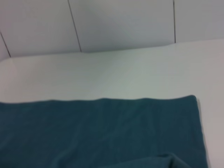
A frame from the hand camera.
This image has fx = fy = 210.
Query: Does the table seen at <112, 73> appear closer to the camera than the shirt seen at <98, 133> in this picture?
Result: No.
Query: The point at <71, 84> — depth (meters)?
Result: Close to 0.645m.
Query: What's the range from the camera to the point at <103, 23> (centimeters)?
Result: Looks like 84.6cm.
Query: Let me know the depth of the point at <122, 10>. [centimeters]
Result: 80.2cm or so.
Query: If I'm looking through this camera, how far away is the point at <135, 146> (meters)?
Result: It's about 0.365m away.
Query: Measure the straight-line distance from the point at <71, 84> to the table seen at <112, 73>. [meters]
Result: My estimate is 0.133m.
